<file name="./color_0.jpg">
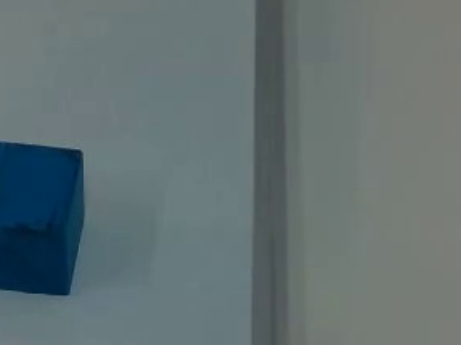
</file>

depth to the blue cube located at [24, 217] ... 418 millimetres
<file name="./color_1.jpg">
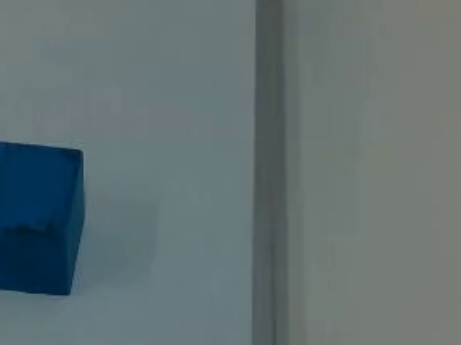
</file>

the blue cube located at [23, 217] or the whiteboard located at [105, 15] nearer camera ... The blue cube
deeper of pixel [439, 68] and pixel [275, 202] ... Pixel [439, 68]
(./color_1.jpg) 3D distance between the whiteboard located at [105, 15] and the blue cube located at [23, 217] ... 212 millimetres
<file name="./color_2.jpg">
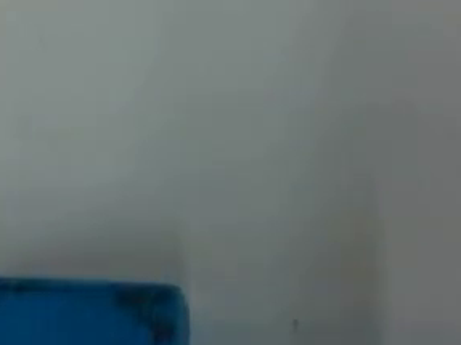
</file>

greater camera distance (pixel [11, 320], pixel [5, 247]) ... Pixel [5, 247]
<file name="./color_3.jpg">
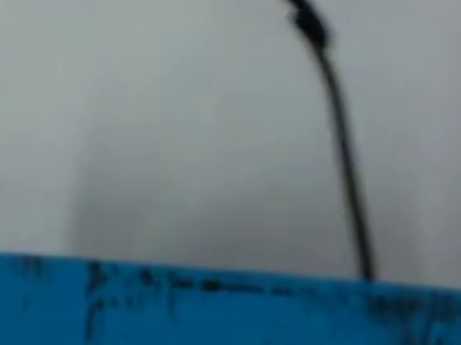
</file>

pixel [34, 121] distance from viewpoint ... 157 millimetres
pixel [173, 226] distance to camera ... 151 millimetres
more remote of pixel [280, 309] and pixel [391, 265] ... Pixel [391, 265]
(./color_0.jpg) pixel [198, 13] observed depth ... 602 millimetres
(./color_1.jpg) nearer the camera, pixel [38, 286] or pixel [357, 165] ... Pixel [38, 286]
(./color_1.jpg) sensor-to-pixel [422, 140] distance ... 547 millimetres
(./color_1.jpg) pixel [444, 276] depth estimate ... 483 millimetres
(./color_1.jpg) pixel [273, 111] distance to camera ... 548 millimetres
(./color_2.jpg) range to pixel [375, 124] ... 205 millimetres
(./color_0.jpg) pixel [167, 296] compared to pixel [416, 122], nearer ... Pixel [167, 296]
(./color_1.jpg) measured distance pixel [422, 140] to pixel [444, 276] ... 93 millimetres
